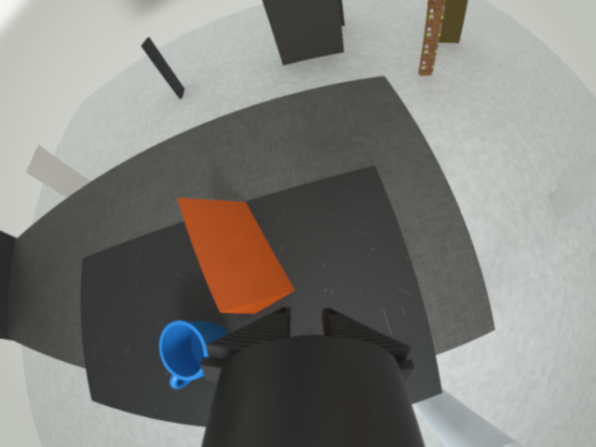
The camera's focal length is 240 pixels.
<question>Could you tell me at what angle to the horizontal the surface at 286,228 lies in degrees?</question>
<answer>0 deg</answer>
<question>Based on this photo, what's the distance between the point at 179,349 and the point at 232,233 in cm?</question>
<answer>18.0 cm</answer>
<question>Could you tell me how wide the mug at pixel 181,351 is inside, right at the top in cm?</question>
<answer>6.6 cm</answer>
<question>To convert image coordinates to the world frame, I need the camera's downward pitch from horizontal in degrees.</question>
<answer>66 deg</answer>
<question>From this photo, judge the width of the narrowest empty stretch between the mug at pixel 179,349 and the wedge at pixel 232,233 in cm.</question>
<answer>4.9 cm</answer>
